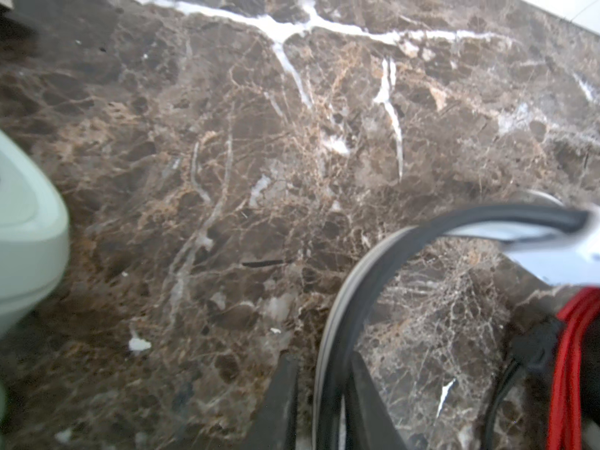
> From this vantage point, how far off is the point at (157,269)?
0.103m
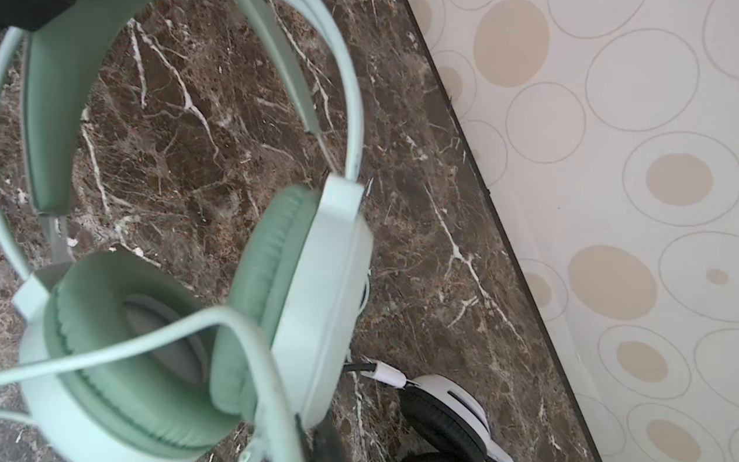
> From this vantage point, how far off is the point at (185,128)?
0.396m
